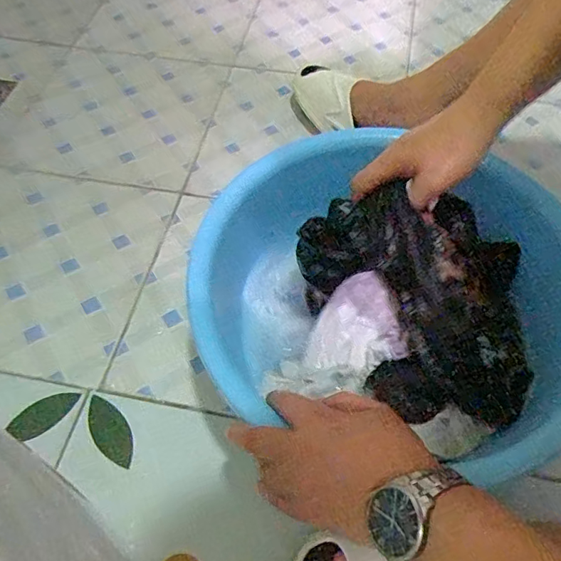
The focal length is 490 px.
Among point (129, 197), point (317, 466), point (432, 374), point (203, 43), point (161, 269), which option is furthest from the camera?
point (203, 43)

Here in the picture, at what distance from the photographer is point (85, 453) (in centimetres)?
49.3

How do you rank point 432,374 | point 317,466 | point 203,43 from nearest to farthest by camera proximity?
point 317,466, point 432,374, point 203,43

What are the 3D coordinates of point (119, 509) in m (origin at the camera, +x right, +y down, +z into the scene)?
(-0.154, 0.218, 0.466)

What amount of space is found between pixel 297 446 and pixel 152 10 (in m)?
0.93

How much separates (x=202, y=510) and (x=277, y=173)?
0.35 m

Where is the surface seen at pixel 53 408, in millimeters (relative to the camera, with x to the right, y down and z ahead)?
(-244, 137, 524)

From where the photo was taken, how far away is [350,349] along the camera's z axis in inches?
19.75

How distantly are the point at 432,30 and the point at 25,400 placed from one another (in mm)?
895

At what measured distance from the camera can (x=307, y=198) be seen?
0.56 m

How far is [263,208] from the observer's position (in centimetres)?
53.4

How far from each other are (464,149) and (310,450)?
0.28 meters

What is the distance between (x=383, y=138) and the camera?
0.56 meters

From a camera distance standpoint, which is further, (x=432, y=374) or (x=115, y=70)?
(x=115, y=70)

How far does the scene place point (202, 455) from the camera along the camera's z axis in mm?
489

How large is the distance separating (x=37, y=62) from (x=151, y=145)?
1.113 ft

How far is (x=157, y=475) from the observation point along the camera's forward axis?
0.48 m

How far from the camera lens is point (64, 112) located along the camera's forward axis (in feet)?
2.65

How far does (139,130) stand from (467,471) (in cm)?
64.9

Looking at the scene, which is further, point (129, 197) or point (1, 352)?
point (129, 197)

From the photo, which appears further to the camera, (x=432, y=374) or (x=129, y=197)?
(x=129, y=197)

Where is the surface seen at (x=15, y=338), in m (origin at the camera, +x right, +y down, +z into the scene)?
(-0.307, 0.067, 0.565)

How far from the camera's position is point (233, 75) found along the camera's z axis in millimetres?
841
